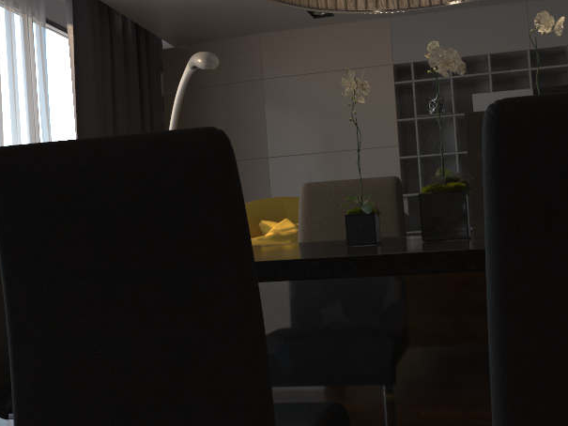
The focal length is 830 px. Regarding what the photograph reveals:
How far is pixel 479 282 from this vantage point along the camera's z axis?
1888 mm

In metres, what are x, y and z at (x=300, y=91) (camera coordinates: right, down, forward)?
(0.15, -1.06, 7.21)

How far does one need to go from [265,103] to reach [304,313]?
543 centimetres

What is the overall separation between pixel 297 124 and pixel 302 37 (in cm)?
76

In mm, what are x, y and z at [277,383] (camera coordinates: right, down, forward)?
(-16, 414, 2015)

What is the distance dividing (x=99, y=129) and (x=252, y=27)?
1.78 metres

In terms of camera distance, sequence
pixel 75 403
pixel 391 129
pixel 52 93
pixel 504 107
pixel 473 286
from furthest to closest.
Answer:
1. pixel 391 129
2. pixel 52 93
3. pixel 473 286
4. pixel 75 403
5. pixel 504 107

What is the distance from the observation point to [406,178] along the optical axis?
735cm

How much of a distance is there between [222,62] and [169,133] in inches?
255

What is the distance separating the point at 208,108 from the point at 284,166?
0.92 meters

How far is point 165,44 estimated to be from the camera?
7.94 meters

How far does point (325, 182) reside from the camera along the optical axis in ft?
9.82

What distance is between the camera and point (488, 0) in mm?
6619

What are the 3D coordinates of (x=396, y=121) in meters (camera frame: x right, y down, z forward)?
(0.96, -0.78, 6.99)

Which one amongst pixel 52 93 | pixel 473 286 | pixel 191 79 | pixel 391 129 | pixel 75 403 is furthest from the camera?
pixel 191 79

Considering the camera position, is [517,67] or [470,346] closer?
[470,346]

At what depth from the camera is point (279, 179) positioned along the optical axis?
23.8 feet

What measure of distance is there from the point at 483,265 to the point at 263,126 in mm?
5951

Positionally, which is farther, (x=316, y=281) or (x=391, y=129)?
(x=391, y=129)

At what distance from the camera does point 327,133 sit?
7.15m

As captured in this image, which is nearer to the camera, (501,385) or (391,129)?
(501,385)

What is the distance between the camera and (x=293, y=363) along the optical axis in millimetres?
2004

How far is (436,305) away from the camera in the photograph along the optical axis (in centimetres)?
191
